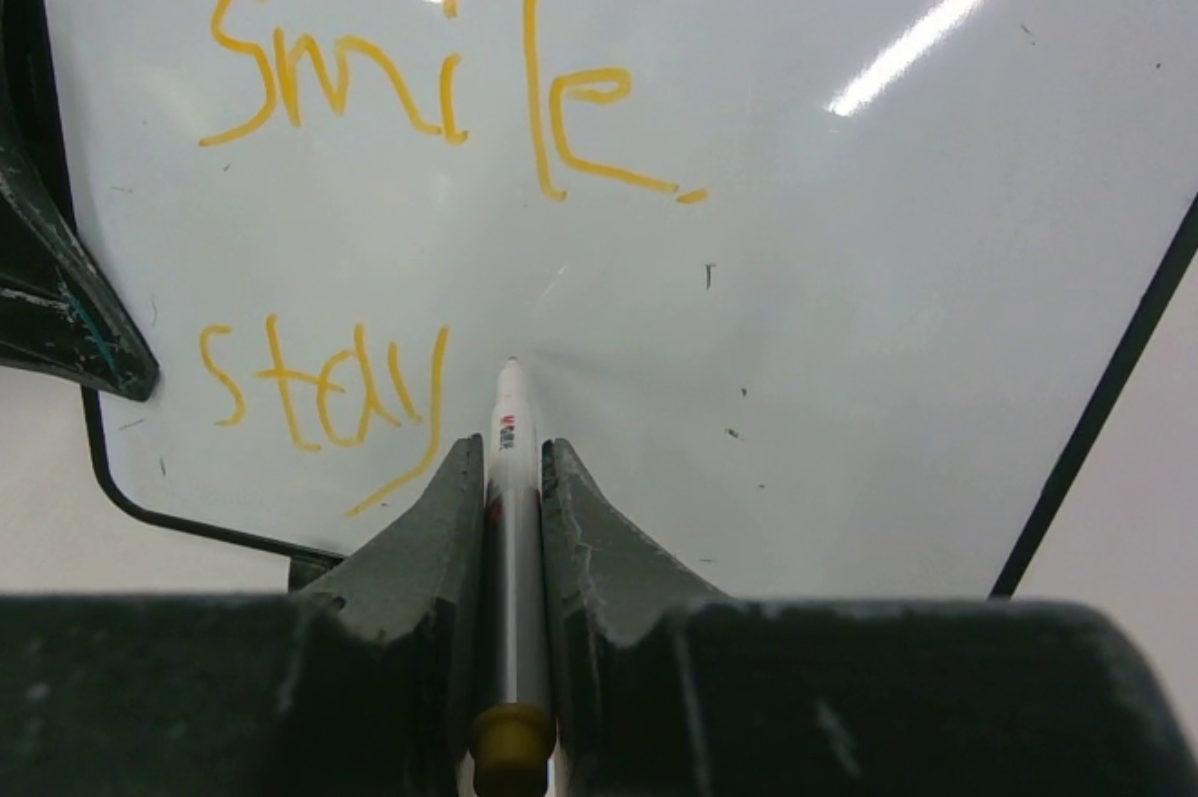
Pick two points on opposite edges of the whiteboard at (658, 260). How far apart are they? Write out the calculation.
Real span ≈ 33.4 cm
Opposite edges: (92, 253), (1183, 267)
Span in the image = √((1183 − 92)² + (267 − 253)²) = 1091 px
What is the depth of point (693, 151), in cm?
22.0
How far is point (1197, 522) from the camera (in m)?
0.317
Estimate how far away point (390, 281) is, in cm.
25.2
